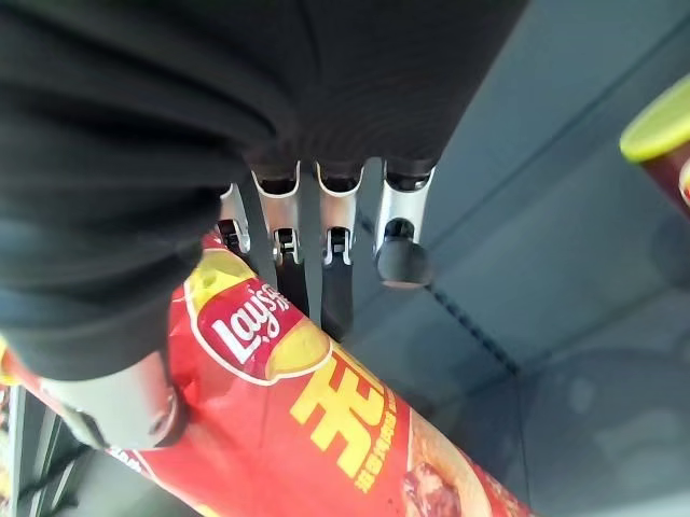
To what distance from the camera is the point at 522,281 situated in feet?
1.499

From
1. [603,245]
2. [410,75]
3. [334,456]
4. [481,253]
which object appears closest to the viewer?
[410,75]

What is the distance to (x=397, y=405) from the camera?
0.336ft

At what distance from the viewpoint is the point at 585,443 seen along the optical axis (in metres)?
0.338

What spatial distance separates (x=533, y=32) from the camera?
32.8cm

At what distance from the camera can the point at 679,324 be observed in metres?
0.361

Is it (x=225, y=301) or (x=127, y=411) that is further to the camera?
(x=225, y=301)

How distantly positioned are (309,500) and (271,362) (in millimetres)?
34

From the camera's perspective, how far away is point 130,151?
0.162ft

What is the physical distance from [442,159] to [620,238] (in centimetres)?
21.5

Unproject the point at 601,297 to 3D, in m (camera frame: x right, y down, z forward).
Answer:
(0.334, 0.028, 0.419)

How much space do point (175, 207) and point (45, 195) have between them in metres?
0.017

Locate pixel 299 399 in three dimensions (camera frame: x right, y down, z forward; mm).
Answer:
(-8, 33, 90)

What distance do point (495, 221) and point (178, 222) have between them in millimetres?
449

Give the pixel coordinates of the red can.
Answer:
(322, 430)

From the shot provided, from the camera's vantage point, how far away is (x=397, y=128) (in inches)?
2.99

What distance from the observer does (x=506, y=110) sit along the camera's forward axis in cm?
37.1

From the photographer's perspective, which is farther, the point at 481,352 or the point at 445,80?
the point at 481,352
